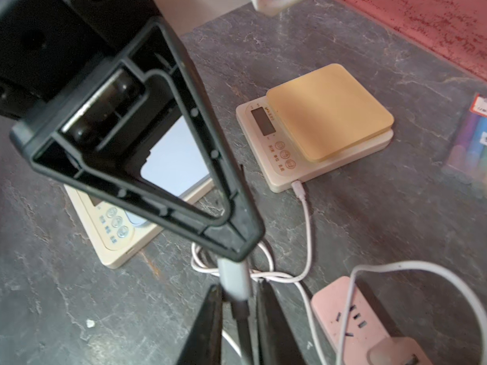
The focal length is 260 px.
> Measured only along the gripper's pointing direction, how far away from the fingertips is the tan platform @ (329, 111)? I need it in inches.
Roughly 10.7 in.
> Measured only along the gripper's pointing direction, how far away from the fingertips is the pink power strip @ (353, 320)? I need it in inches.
Roughly 3.2 in.
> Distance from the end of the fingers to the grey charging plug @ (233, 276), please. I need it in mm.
Roughly 11 mm.
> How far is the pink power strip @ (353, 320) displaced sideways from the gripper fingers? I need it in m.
Right by 0.101 m.
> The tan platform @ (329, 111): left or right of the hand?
Right.
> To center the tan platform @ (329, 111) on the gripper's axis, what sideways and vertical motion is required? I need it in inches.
Right by 4.7 in, down by 1.0 in.
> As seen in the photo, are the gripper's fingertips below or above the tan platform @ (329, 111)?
Below.
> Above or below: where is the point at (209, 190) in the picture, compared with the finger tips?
Above.
